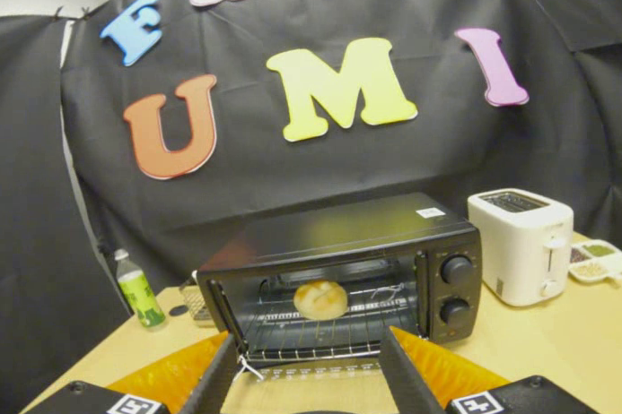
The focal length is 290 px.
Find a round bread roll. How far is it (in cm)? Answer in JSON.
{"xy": [321, 297], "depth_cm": 34.9}
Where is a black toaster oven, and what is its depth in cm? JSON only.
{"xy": [385, 250], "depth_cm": 28.3}
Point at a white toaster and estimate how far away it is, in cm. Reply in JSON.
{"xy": [525, 223], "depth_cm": 30.6}
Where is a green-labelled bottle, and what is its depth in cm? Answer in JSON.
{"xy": [130, 274], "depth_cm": 47.0}
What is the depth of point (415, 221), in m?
0.33
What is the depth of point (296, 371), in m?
0.33
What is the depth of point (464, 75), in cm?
58.6
